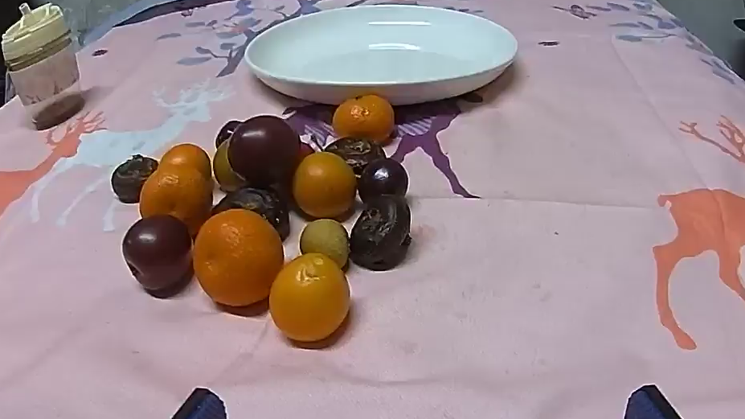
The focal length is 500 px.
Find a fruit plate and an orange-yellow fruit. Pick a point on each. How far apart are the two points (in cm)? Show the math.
Fruit plate: at (407, 55), depth ≈ 47.8 cm
Orange-yellow fruit: at (323, 186), depth ≈ 26.5 cm
Gap in the image plane ≈ 17.0 cm
Depth gap = 47.8 - 26.5 = 21.3 cm
Straight-line distance = √(gap in the image plane² + depth gap²) = √(17.0² + 21.3²) = 27.3 cm
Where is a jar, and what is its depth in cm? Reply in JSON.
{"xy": [42, 62], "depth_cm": 36.2}
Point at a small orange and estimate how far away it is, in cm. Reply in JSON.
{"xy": [238, 254], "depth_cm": 20.8}
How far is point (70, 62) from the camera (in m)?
0.396
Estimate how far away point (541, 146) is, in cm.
34.4
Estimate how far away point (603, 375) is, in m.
0.196
